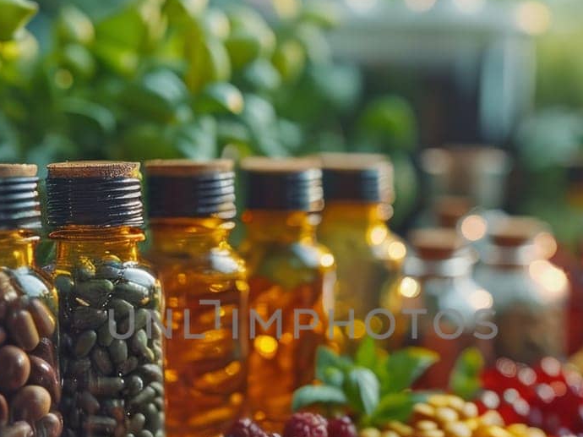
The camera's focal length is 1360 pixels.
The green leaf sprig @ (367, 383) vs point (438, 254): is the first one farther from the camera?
No
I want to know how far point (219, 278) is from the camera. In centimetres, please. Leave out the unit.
42.3
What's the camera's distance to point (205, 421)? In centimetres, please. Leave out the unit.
43.8
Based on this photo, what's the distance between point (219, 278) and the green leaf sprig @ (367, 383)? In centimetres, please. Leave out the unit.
5.8
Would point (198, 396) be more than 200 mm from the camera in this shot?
Yes
